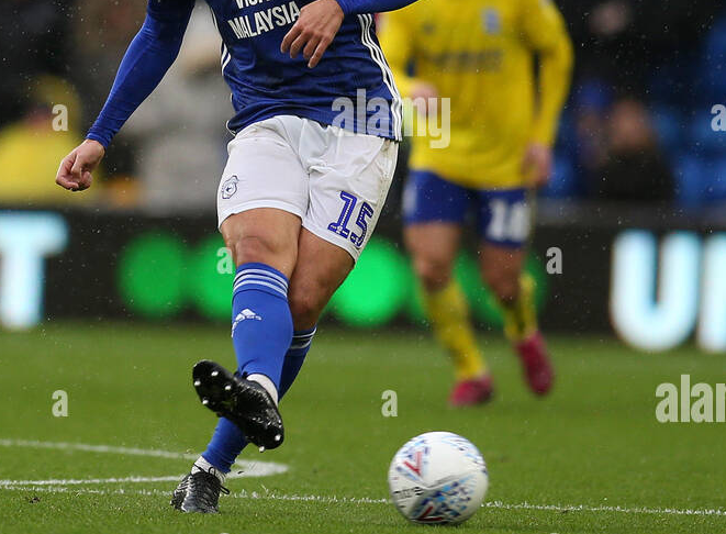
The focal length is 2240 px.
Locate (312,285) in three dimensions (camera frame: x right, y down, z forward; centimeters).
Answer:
(-15, 5, 672)

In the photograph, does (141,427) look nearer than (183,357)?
Yes

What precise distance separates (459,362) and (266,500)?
12.9 feet

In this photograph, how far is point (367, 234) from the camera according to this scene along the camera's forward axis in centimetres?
700

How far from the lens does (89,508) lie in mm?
6747

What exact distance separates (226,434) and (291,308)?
422 millimetres

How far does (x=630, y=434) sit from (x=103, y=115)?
3511 mm

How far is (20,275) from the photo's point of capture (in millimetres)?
14717

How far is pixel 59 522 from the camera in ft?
20.9

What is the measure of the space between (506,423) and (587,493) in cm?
248

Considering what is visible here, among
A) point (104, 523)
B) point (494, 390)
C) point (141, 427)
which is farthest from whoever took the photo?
point (494, 390)

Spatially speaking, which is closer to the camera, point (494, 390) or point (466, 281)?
point (494, 390)

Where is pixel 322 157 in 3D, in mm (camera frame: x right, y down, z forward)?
(-124, -334, 6842)

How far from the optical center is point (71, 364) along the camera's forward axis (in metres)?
12.3

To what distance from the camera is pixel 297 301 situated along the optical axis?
22.1ft

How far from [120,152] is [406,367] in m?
3.78

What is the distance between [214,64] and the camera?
1501cm

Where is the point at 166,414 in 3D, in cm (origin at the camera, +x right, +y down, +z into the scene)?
(-88, 66, 1003)

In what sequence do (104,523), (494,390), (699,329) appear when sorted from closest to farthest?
(104,523) → (494,390) → (699,329)

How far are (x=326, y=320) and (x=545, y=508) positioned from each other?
7.61m

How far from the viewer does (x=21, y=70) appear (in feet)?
50.6

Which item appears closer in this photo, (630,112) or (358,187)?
(358,187)

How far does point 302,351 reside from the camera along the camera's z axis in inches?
274
